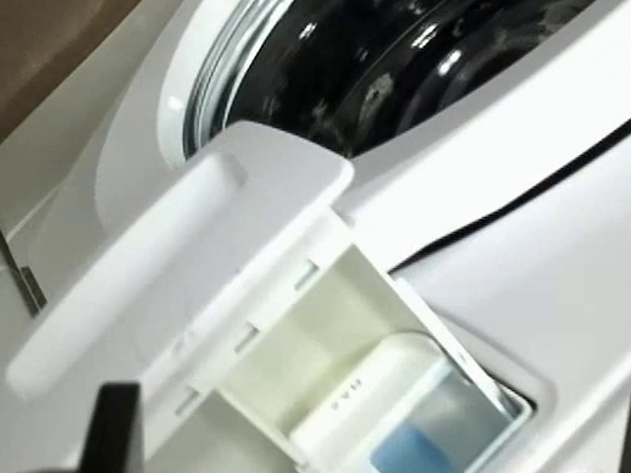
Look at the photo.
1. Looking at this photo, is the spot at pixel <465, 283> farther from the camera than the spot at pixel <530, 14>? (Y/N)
N
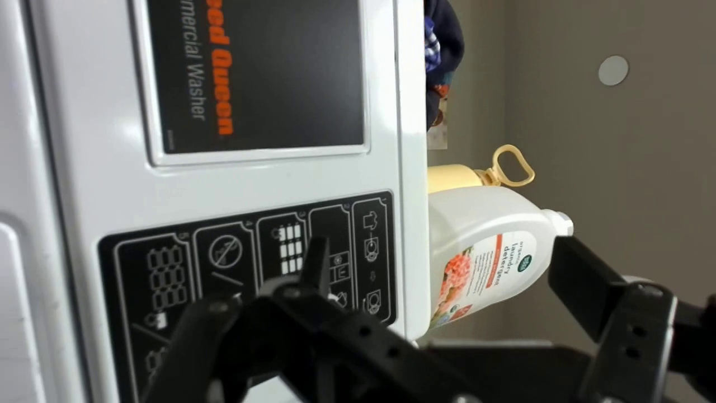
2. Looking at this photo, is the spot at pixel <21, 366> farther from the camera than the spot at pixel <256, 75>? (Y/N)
N
